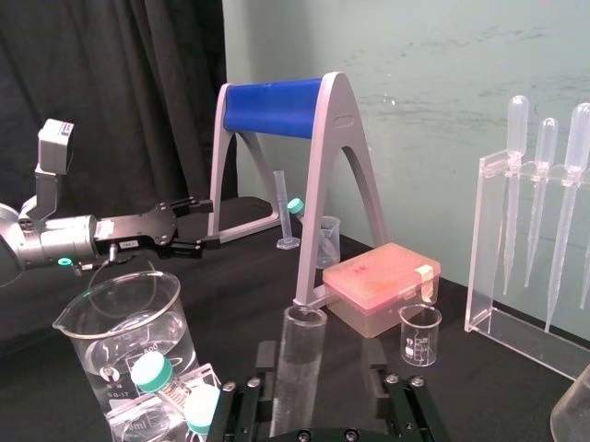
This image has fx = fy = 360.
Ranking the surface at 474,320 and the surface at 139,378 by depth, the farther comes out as the surface at 474,320.
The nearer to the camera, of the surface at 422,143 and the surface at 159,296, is the surface at 159,296.
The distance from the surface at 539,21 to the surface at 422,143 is 284 mm.
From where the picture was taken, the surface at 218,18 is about 1131 mm away.
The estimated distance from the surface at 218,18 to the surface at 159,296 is 1074 mm.
